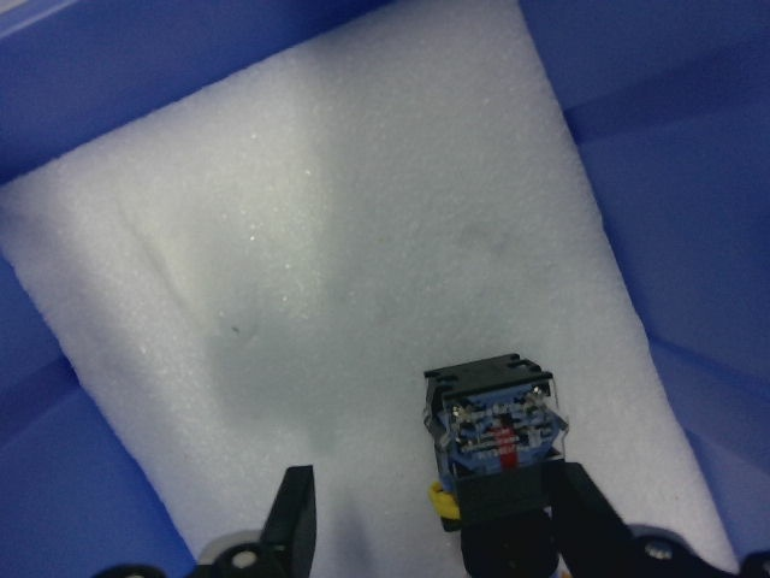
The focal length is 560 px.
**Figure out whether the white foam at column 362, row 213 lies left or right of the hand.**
Left.

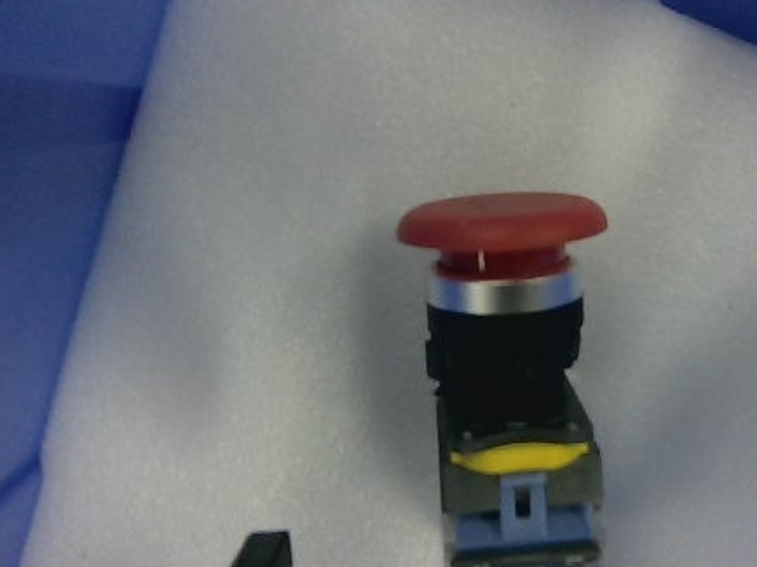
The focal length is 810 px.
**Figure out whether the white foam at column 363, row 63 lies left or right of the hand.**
Left.

